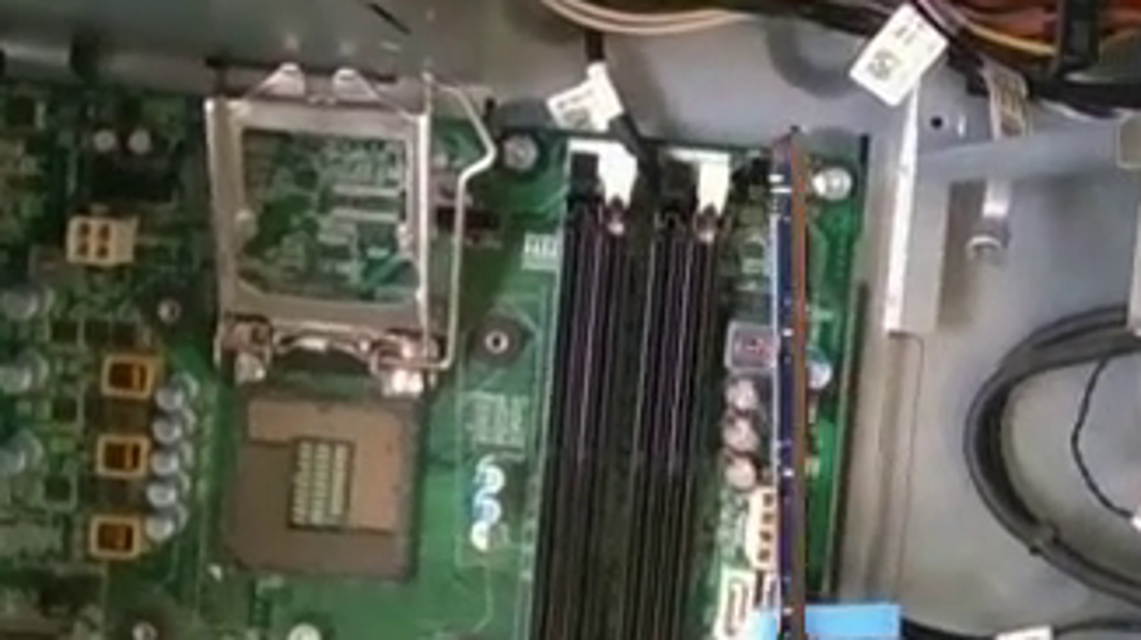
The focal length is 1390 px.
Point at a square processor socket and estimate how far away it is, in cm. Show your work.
Pixel: (323, 498)
Edge pixels: (234, 478), (415, 495)
Size in the image = sqrt((415 - 234)^2 + (495 - 478)^2) = 182 px
Actual size: about 4.1 cm
Depth = focal length * actual size / size in the image = 1390 * 4.1 / 182 = 31.3 cm
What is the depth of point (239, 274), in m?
0.306
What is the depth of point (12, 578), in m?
0.315
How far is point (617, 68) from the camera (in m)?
0.325
